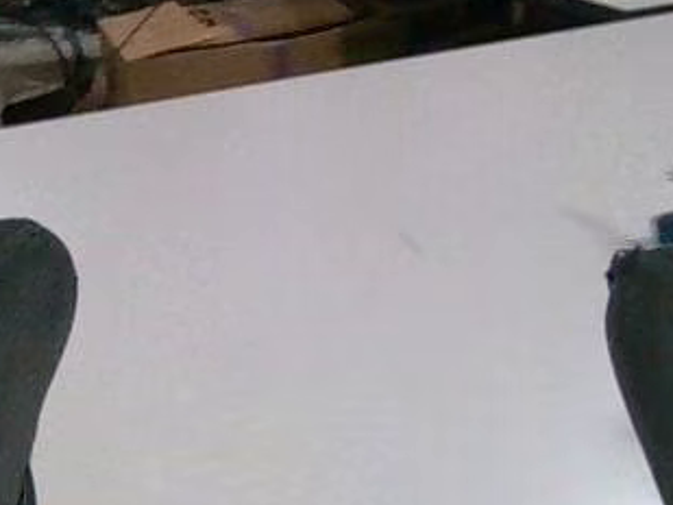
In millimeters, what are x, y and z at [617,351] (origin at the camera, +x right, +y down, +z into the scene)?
(31, 11, 101)

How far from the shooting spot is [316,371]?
371 mm

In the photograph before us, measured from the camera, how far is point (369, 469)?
32.3cm

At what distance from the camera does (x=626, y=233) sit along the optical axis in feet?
1.52

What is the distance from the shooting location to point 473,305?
1.347 feet

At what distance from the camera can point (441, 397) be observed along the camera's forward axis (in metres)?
0.36

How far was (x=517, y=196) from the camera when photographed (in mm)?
502

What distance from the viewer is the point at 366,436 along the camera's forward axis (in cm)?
33.8

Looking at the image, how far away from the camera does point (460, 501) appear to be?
0.31 metres

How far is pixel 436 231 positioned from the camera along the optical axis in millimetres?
470
